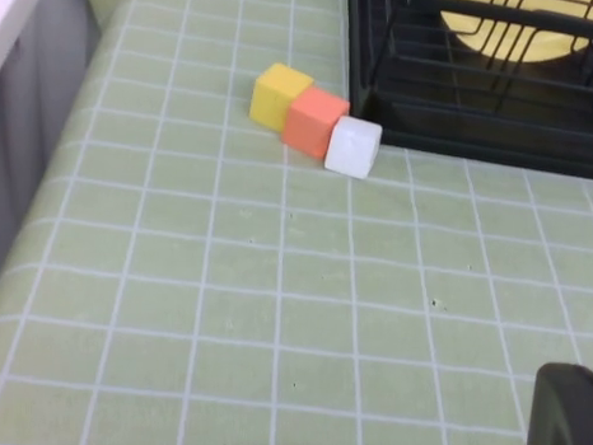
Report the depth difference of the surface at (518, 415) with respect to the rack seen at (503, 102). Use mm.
Approximately -179 mm.

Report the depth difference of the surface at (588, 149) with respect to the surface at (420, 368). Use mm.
Approximately 151 mm.

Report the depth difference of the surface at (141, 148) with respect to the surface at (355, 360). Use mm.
Approximately 97 mm.

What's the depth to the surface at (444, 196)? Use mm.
Approximately 572 mm.

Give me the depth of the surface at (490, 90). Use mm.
Approximately 637 mm.

